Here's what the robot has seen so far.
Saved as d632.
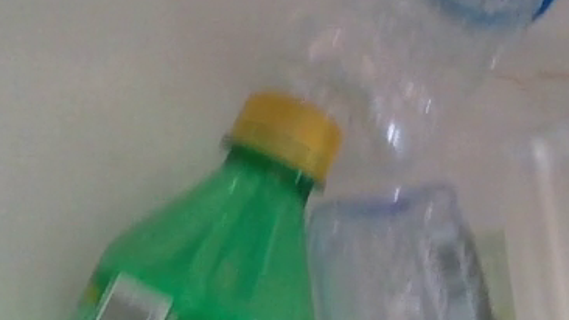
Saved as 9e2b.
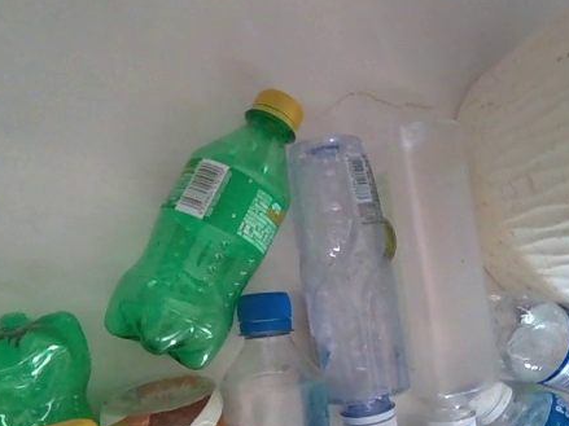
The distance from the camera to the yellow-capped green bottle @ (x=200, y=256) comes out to 25.3 cm.
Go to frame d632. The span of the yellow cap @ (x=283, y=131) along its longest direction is 2.9 cm.
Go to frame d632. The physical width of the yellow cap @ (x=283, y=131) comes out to 1.8 cm.
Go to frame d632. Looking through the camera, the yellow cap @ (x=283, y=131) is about 16.4 cm away.
